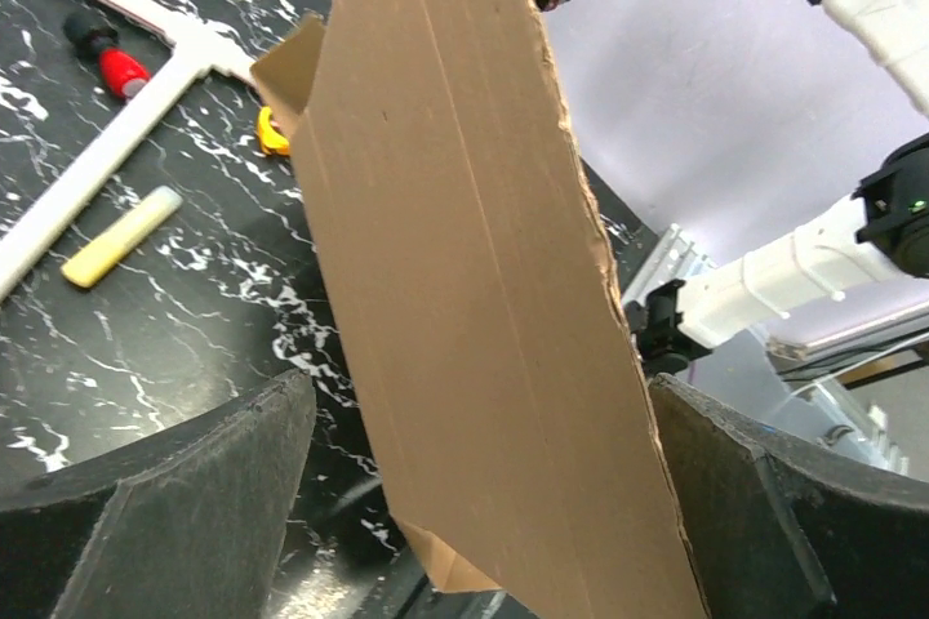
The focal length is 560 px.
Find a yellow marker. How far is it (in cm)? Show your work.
Pixel: (92, 263)
Edge pixels: (71, 281), (171, 191)
Size in the image = sqrt((171 - 71)^2 + (281 - 191)^2) = 135 px
True size: about 11.7 cm
Distance from the camera = focal length * true size / size in the image = 560 * 11.7 / 135 = 48.5 cm
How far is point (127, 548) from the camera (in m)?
0.071
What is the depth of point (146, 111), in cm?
51.4
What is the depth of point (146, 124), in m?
0.515
